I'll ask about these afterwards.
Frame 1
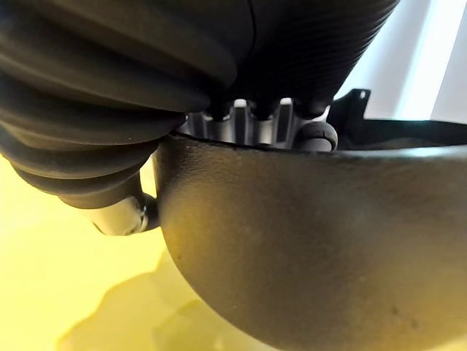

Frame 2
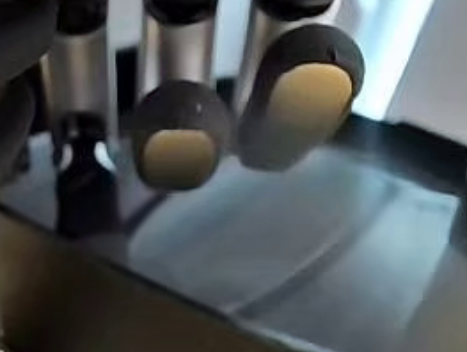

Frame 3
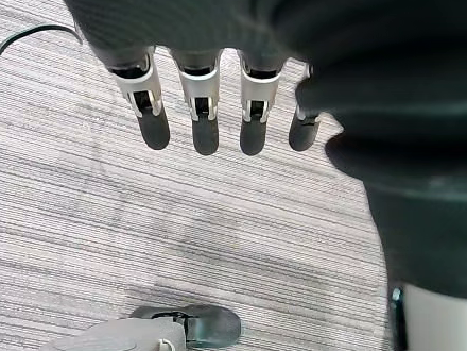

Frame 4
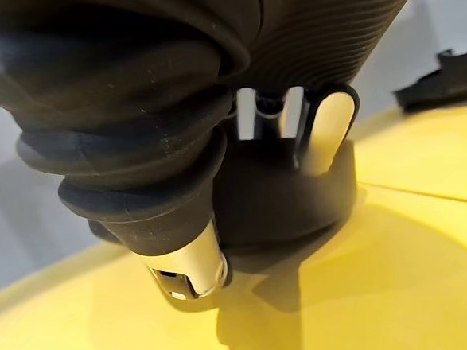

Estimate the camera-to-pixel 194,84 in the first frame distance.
~2.5 inches

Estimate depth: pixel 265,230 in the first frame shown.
~2.5 inches

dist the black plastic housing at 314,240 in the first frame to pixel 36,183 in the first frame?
~3.6 inches

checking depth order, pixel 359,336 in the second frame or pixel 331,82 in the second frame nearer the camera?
pixel 331,82 in the second frame

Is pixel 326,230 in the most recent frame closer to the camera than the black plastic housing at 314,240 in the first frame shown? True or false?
false

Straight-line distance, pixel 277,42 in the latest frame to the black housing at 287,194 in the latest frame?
~3.2 inches

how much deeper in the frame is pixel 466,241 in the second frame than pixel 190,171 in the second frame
~4.0 inches

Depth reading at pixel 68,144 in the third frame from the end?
~5.5 inches

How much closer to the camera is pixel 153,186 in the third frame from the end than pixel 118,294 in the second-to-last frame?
15.4 inches

